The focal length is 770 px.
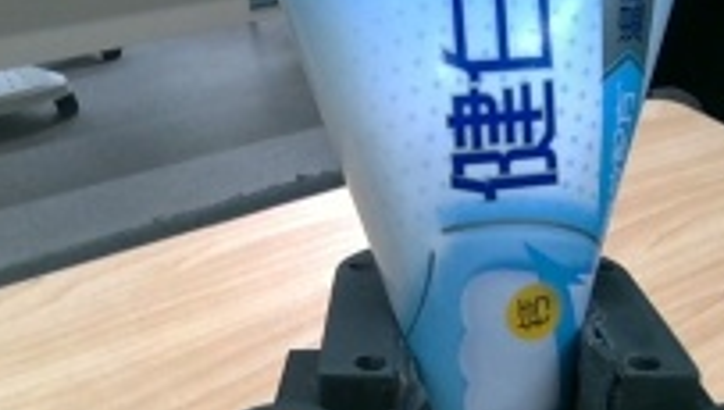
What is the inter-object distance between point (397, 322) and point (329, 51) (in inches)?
1.20

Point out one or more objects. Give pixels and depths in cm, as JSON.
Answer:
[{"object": "tube", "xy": [479, 197], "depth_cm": 8.0}]

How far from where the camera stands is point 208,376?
0.33 m

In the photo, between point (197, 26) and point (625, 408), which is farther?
point (197, 26)

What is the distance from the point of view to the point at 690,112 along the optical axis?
1.756ft

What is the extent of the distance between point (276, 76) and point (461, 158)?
2025mm

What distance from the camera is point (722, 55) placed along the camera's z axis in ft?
4.88

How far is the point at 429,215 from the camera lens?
3.18 inches

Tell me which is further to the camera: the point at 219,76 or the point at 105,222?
the point at 219,76

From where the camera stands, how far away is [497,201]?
8.0cm

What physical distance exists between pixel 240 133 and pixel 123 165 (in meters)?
0.27

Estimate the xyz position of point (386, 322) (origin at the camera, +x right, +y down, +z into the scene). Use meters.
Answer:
(0.003, 0.013, 0.086)

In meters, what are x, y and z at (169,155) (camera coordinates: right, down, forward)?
(-0.418, -0.107, 1.717)

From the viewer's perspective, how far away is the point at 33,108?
1923 mm

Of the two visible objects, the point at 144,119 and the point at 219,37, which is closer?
the point at 144,119

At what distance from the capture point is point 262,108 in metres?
1.90

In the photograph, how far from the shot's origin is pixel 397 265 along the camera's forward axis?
8.3 cm
